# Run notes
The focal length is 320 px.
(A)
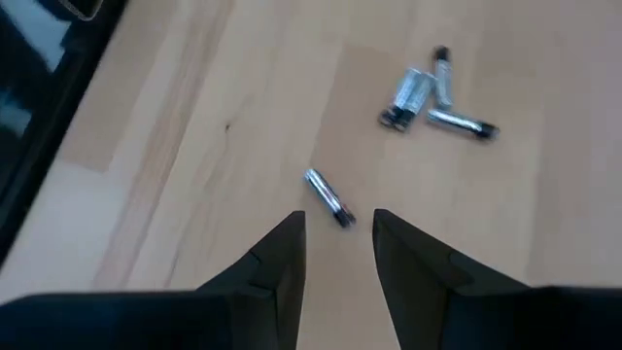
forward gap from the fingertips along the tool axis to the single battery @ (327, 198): 0.082 m
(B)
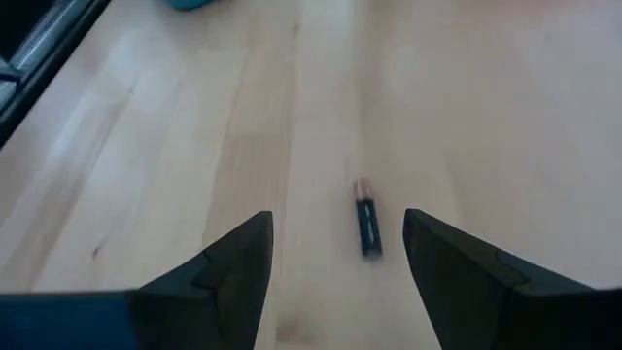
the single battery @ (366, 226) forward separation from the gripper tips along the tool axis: 0.051 m
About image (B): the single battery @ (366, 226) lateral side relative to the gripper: right
